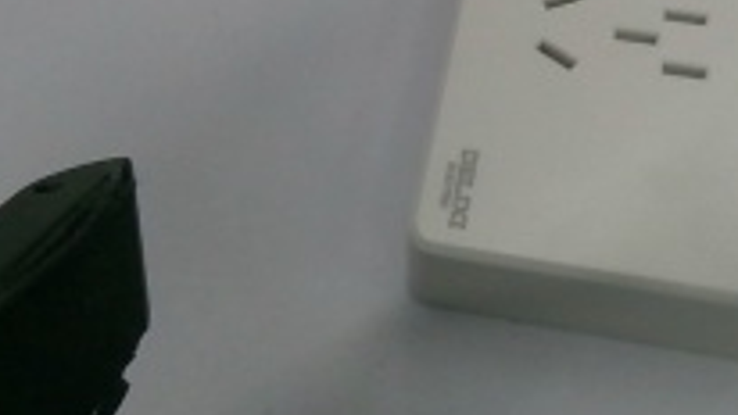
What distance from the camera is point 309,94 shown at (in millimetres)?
173

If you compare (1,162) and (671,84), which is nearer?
(671,84)

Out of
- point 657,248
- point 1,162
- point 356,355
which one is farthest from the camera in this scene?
point 1,162

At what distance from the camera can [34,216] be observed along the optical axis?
7.9 cm

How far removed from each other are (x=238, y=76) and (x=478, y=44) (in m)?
0.060

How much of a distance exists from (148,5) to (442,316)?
0.105 meters

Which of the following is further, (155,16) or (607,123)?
(155,16)

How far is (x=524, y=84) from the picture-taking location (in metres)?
0.139

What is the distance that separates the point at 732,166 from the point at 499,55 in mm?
45

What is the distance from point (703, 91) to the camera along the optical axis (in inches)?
5.36

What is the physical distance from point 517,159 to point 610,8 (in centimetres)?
3.9

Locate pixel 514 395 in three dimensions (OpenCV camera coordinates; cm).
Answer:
(2.6, 3.3, 14.0)

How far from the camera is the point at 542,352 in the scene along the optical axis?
0.143 meters

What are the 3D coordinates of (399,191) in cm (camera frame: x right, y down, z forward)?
(0.6, -0.4, 16.0)

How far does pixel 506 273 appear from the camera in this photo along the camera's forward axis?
0.129m

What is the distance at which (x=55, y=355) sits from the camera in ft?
0.249

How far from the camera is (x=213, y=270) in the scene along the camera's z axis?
0.156m

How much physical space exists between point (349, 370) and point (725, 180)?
0.242 ft

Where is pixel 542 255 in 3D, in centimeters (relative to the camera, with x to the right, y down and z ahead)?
(2.8, 0.8, 12.5)

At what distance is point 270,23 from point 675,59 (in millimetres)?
92

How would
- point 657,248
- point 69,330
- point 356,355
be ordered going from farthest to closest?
1. point 356,355
2. point 657,248
3. point 69,330

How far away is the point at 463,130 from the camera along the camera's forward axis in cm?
13.6
